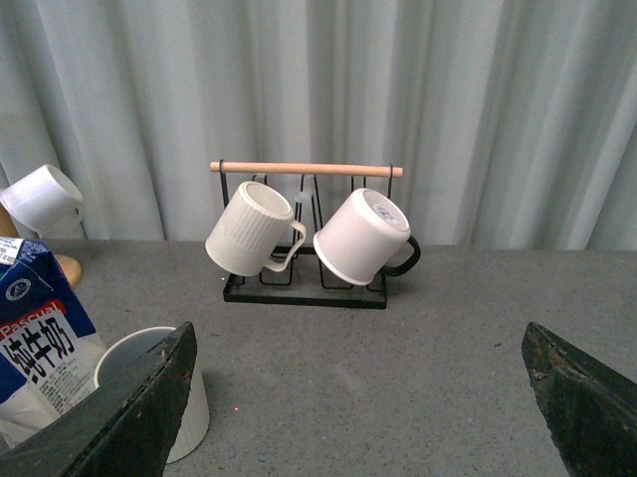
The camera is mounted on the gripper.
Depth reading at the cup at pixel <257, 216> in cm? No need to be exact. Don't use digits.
Forty-six centimetres
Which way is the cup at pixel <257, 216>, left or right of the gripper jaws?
Left
